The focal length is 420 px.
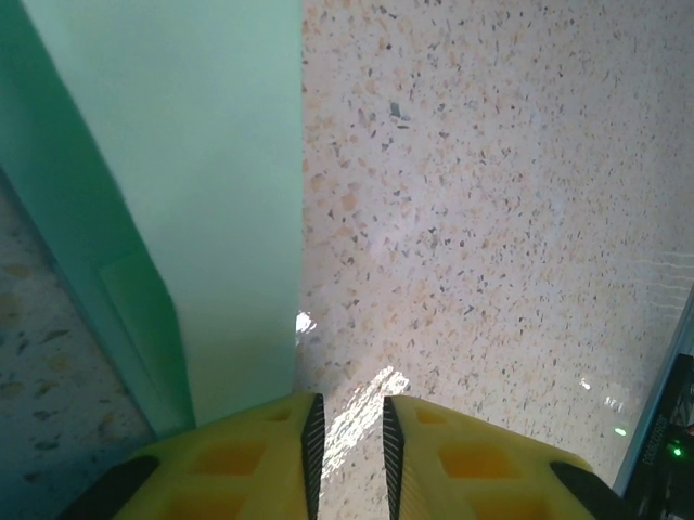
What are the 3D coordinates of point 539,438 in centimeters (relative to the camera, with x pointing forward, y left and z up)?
(18.8, -8.7, -8.1)

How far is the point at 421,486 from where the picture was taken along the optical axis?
0.192 feet

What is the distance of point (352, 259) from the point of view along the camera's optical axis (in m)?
0.101

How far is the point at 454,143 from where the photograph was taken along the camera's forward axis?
123mm

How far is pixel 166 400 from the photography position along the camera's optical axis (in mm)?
74

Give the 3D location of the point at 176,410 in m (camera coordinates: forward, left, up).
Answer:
(0.075, 0.031, -0.027)

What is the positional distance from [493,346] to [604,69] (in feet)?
0.470

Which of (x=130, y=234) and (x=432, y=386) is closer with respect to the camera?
(x=130, y=234)

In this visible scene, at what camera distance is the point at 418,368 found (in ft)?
0.402

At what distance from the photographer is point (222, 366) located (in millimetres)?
79

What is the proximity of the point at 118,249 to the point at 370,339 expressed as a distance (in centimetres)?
6.3

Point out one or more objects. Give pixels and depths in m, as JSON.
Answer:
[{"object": "paper", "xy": [206, 184], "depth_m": 0.073}]

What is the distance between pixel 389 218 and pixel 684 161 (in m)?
0.329

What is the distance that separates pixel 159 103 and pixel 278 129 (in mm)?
23

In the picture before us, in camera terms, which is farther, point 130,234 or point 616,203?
point 616,203

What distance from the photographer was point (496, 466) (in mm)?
67

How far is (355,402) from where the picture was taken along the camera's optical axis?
0.350ft

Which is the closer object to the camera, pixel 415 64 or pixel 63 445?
pixel 63 445
